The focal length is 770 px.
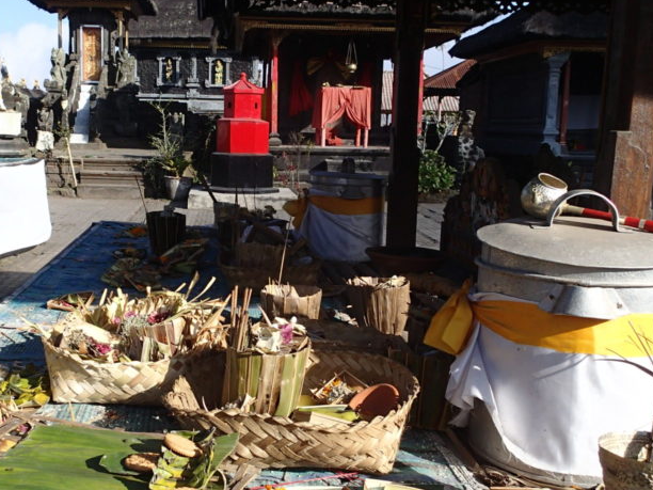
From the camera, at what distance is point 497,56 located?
860 inches

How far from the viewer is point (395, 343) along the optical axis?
11.9 feet

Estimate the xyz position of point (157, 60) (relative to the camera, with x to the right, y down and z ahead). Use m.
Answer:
(-6.06, -6.61, 27.29)

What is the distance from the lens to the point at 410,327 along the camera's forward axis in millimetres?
3663

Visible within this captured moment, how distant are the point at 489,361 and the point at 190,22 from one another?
26.4m

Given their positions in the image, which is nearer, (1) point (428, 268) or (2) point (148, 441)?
(2) point (148, 441)

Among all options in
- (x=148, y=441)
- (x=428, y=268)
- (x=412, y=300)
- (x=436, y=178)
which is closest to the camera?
(x=148, y=441)

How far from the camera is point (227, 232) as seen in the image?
20.3ft

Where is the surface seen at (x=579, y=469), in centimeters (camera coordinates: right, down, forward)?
(85, 76, 268)

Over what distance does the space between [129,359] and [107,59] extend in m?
23.3

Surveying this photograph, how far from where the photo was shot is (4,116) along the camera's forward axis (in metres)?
15.1

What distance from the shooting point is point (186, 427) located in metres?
2.72

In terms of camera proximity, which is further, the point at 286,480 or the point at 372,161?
the point at 372,161

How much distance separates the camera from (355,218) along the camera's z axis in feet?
20.2

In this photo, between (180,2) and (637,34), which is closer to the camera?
(637,34)

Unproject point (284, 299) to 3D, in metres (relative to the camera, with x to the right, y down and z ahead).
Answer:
(-0.22, 0.28, 4.00)

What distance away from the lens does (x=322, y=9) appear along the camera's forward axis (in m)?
16.4

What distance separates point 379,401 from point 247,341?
56 cm

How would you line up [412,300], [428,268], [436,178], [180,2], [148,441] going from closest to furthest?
[148,441] < [412,300] < [428,268] < [436,178] < [180,2]

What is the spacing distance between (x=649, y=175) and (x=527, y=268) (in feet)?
3.96

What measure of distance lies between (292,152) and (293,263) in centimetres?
1296

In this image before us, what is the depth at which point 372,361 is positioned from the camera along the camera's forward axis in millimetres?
3195

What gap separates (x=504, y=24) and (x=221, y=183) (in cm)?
1000
